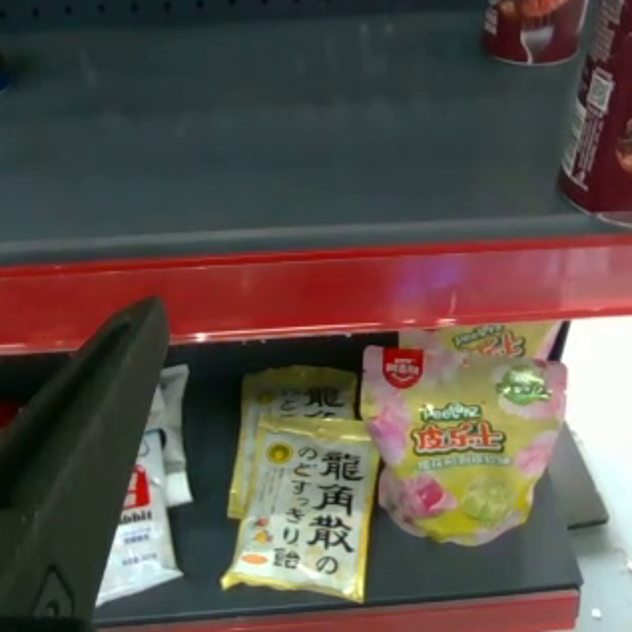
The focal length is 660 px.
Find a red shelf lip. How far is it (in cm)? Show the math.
Location: (10, 310)
Edges: (246, 253), (251, 338)
Apparent size = √((251 − 246)² + (338 − 253)²) = 85 px
Real size ≈ 4.1 cm
Distance = focal length × real size / apparent size = 660 × 4.1 / 85 = 31.8 cm
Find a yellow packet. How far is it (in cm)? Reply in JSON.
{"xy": [302, 391], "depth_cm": 76.7}
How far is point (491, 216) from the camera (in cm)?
31.4
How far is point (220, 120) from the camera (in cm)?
39.4
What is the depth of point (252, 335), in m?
0.313
